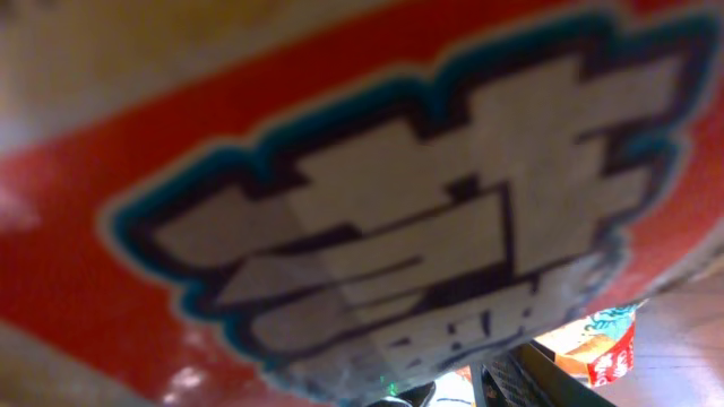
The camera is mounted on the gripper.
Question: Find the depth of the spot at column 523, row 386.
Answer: 0.061 m.

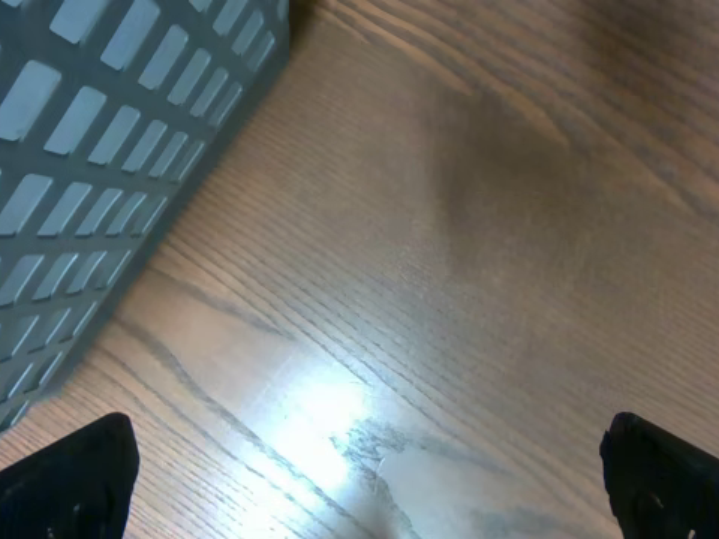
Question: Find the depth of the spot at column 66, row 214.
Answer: 0.204 m.

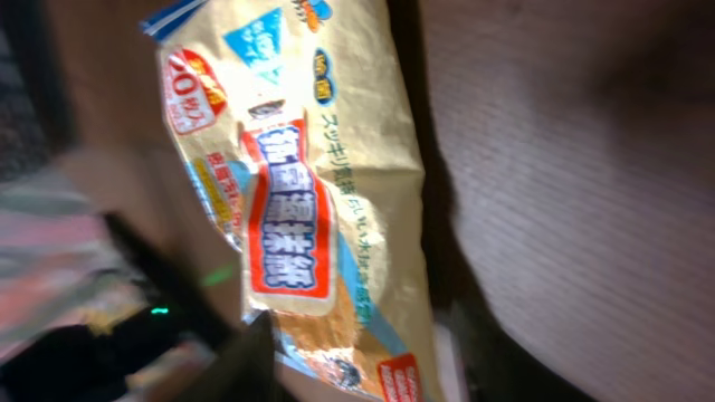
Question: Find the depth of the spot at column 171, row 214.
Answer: 0.373 m.

